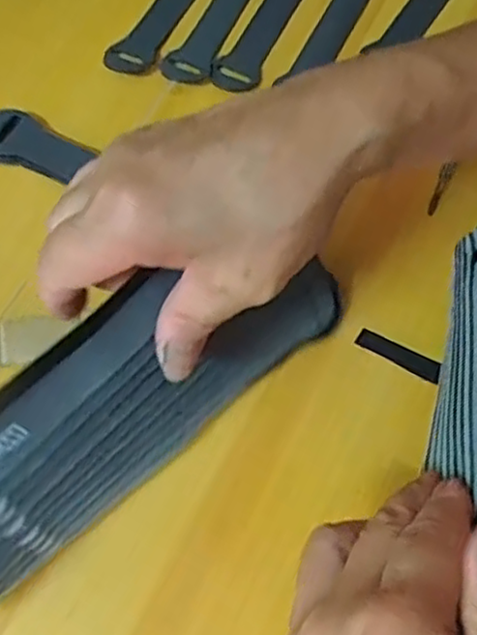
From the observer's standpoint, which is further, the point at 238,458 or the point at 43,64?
the point at 43,64

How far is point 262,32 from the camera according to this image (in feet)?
1.295

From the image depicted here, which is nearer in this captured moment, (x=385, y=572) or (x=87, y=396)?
(x=385, y=572)

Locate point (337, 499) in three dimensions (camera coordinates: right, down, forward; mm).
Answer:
(44, 80, 319)

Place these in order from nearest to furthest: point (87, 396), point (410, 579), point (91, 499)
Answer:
point (410, 579) < point (87, 396) < point (91, 499)

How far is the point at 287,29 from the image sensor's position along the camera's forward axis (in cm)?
39.4

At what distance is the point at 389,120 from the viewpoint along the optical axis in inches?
8.71

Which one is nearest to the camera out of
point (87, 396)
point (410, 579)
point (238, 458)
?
point (410, 579)

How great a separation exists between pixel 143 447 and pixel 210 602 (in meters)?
0.073

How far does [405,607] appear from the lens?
7.44 inches

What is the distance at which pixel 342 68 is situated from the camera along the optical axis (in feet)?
0.745

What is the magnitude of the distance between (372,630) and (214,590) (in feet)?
0.444

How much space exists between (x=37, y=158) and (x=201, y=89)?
9.5cm

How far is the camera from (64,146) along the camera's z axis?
36.0cm

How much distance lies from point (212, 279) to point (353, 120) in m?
0.069

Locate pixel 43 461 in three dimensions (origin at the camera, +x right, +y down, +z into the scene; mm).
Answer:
(-69, 51, 261)

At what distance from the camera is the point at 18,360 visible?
1.095ft

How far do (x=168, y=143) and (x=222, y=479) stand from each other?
0.162 meters

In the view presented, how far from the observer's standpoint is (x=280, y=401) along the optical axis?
1.069 ft

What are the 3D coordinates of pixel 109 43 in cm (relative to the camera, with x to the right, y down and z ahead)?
(-7.2, -15.3, 38.4)

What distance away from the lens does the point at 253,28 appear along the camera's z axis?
39.4 centimetres

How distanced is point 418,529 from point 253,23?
29.8 cm

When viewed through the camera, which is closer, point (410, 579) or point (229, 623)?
point (410, 579)
